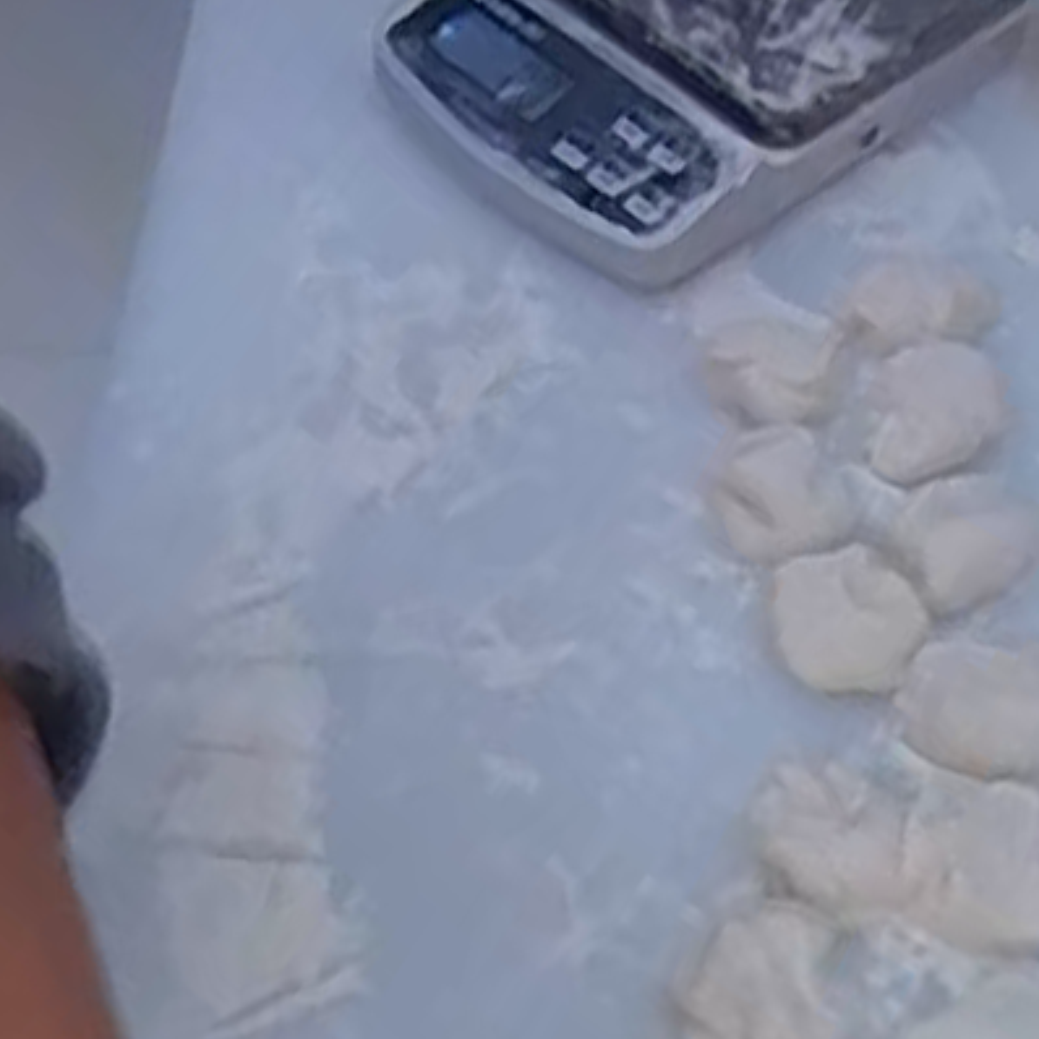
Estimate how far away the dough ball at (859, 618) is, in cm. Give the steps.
Edges: (770, 618), (929, 619)
Physical size ≈ 4.5 cm
Apparent size = sqrt((929 - 770)^2 + (619 - 618)^2) = 159 px
Focal length ≈ 1760 px
Distance = focal length * physical size / apparent size = 1760 * 4.5 / 159 = 49.8 cm
